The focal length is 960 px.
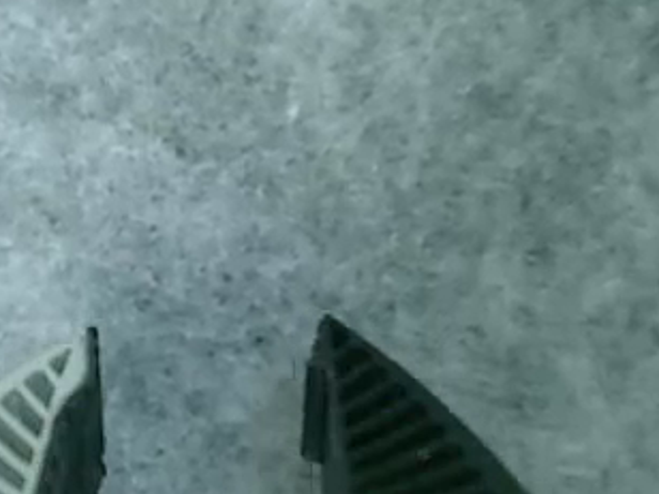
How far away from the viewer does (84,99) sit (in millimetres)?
115

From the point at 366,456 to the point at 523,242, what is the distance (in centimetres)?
4.0

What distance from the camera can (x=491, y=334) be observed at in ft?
0.428

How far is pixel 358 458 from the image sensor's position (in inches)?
4.02

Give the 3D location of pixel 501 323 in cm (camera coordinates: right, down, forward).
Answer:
(2.2, 1.0, 13.0)

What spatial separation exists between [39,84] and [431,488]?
6.5cm

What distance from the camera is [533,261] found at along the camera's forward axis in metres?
0.129

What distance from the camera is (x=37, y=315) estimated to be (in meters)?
0.120

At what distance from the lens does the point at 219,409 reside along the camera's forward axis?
127mm

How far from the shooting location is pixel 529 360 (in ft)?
0.434

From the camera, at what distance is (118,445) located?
125mm

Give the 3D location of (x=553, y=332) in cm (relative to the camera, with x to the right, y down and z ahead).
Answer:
(2.9, 1.1, 13.2)

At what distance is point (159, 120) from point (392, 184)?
30 mm

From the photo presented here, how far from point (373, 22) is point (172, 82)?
0.084ft

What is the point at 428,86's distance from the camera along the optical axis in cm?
12.2

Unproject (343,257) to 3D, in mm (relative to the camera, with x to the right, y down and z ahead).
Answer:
(2, 1, 125)

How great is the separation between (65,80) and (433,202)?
0.049m

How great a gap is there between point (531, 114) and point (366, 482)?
5.2 centimetres
